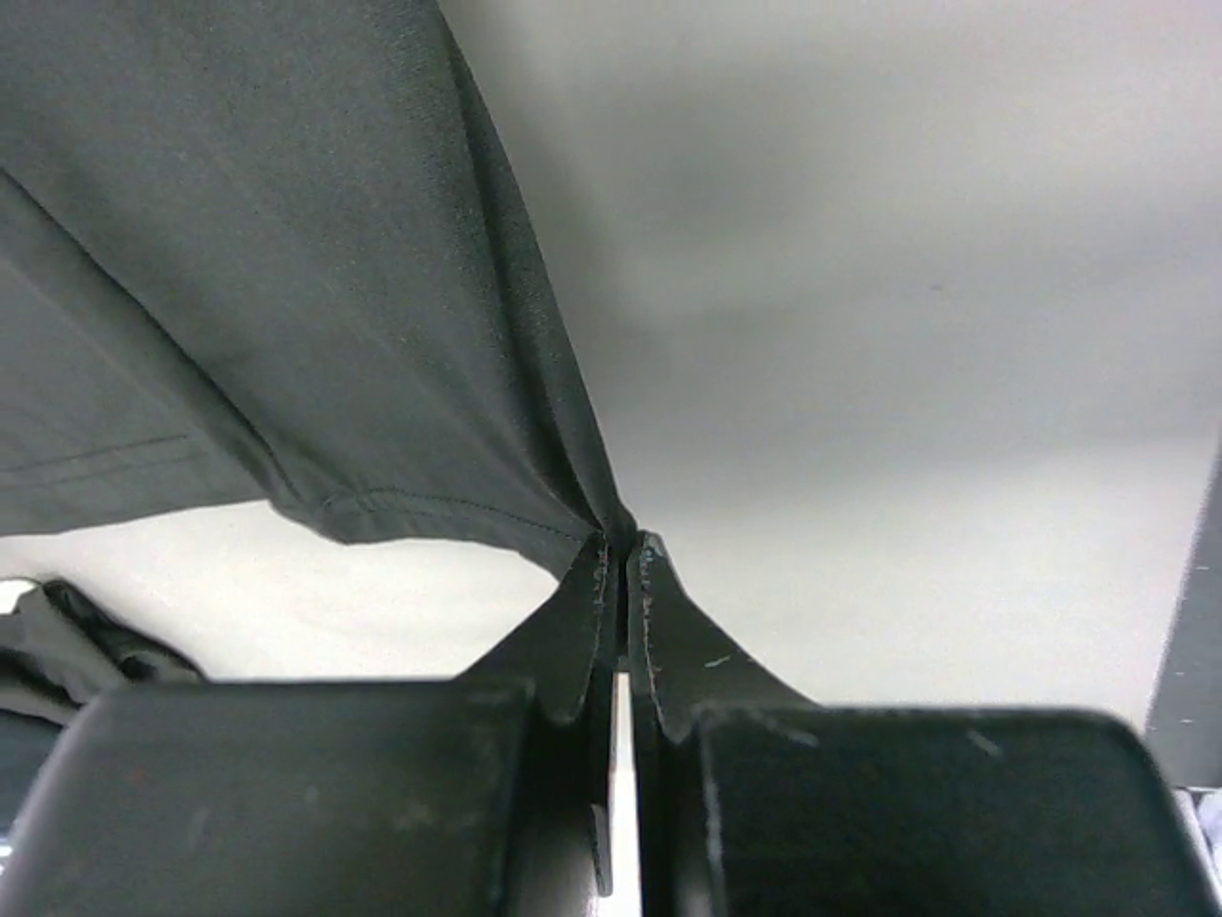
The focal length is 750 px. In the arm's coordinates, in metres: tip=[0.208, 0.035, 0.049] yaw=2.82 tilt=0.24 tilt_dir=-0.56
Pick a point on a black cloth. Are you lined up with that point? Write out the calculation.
Black cloth: at (277, 295)
Going straight down, the gripper lands at: (664, 423)
Gap right in the image ≈ -0.087 m
Gap up in the image ≈ 0.029 m
Image right, in the arm's axes = (cos(yaw), sin(yaw)) = (cos(2.82), sin(2.82)) = (-0.949, 0.316)
Image up, in the arm's axes = (-sin(yaw), cos(yaw)) = (-0.316, -0.949)
Move = gap right * image right + gap up * image up = -0.087 * (-0.949, 0.316) + 0.029 * (-0.316, -0.949) = (0.073, -0.055) m
New position = tip + move = (0.208, 0.035) + (0.073, -0.055) = (0.281, -0.020) m
Distance to move = sqrt(0.073^2 + (-0.055)^2) = 0.091 m
Lined up (within 0.02 m)? 0.091 >= 0.02, so no
